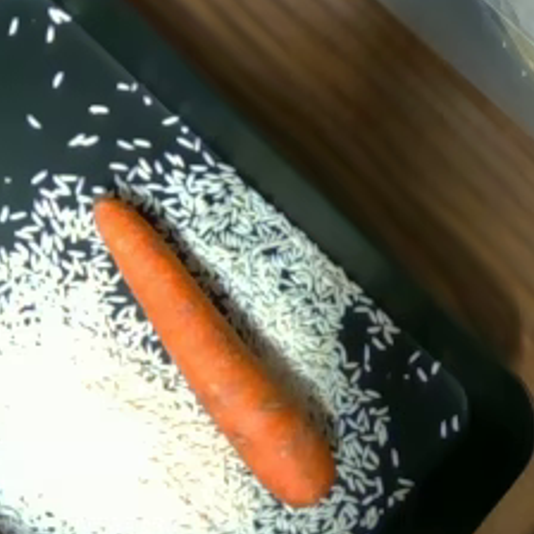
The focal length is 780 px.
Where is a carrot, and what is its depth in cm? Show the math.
Position in the image: (261, 418)
Endpoints: (98, 200), (321, 497)
Apparent span = √((321 − 98)² + (497 − 200)²) = 371 px
Real span ≈ 13.6 cm
Depth = focal length × real span / apparent span = 780 × 13.6 / 371 = 28.6 cm
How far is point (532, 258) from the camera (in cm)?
33.3
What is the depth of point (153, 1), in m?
0.302
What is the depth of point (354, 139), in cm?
31.7
